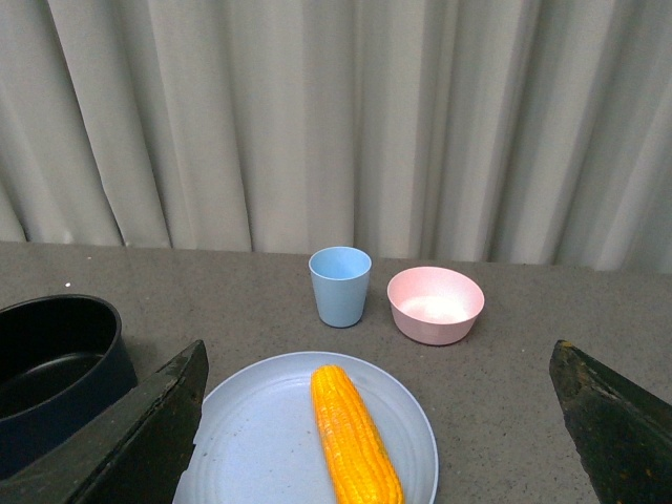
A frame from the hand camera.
What's the image-vertical offset of the corn from the gripper's line in the wrist camera, in inches? down: 8.9 inches
How much more must the gripper move forward for its fingers to be level with the corn, in inches? roughly 5.8 inches
